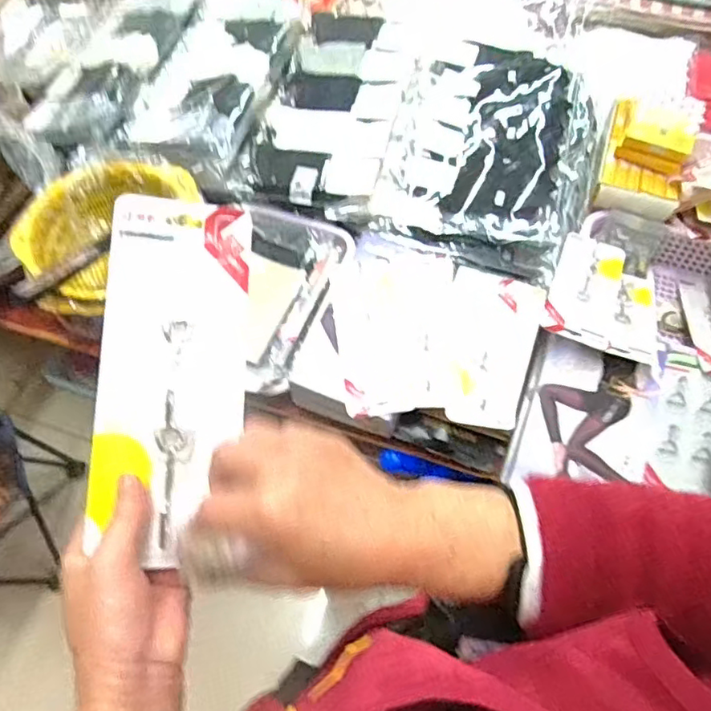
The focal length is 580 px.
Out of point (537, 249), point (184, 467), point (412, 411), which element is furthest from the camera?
point (537, 249)

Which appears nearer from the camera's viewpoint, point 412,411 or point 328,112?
point 412,411

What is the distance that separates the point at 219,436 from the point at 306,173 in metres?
0.667

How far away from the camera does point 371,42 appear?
1.055 meters

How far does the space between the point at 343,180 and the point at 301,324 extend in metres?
0.258

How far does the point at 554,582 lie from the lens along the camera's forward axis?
29.0 cm

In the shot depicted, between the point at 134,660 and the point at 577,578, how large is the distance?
23.5cm

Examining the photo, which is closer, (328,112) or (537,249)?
(537,249)

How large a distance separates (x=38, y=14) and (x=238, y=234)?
1.263 metres

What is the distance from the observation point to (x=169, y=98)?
1.030 meters

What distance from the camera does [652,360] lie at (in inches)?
30.28

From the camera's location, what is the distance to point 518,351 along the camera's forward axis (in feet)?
2.660

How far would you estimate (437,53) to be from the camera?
104.1 centimetres

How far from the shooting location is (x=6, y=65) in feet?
3.881

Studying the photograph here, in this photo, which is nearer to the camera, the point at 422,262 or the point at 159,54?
the point at 422,262

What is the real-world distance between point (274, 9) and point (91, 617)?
3.735 ft

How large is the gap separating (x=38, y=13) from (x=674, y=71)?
4.482 ft

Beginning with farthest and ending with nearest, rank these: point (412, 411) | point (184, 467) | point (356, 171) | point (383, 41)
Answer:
point (383, 41) > point (356, 171) > point (412, 411) > point (184, 467)

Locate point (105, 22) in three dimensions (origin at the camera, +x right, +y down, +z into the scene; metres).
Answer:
(-0.492, -0.654, 1.132)

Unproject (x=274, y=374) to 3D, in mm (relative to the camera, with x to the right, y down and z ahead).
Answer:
(-117, 27, 828)

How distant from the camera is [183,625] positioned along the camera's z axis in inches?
13.43

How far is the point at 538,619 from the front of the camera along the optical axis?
0.289 metres

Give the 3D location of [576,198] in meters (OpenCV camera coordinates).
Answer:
(0.358, -0.254, 0.931)
